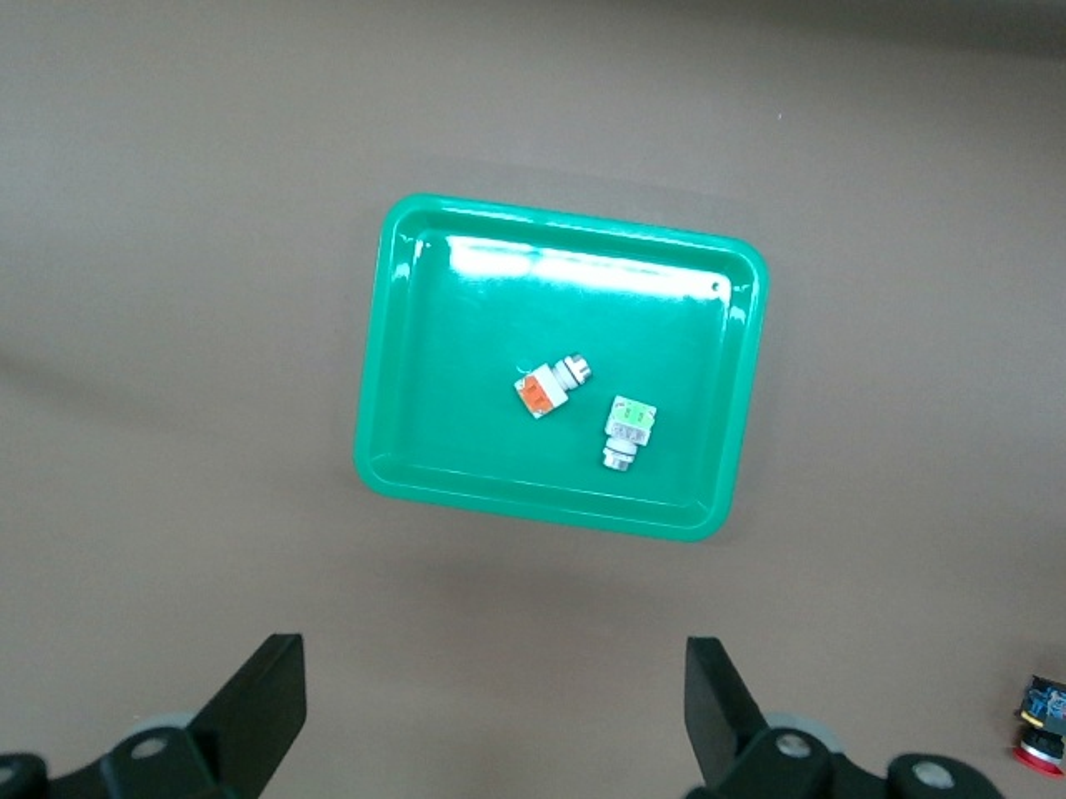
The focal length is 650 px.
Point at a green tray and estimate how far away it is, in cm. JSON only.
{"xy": [418, 333], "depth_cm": 58.4}
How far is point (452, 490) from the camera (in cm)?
56.9
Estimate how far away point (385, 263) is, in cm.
55.2
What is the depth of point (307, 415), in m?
0.592
